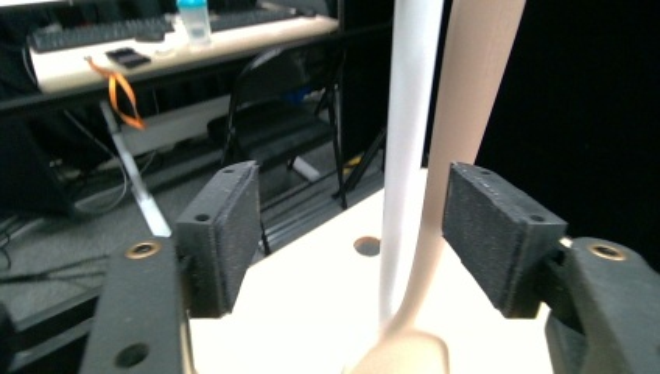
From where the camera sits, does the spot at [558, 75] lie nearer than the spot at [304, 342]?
No
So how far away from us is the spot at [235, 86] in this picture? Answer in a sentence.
From the viewpoint of this photo, the spot at [235, 86] is 94.9 cm away.
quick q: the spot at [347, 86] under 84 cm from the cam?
No
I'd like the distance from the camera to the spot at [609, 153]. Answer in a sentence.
The spot at [609, 153] sits 109.5 cm from the camera.
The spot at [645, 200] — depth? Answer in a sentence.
From where the picture was taken, the spot at [645, 200] is about 107.1 cm away.
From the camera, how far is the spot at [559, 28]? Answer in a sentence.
Seen from the camera, the spot at [559, 28] lies at a depth of 106.1 cm.
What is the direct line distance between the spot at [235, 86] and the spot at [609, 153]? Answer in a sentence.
The spot at [235, 86] and the spot at [609, 153] sit about 120.4 cm from each other.
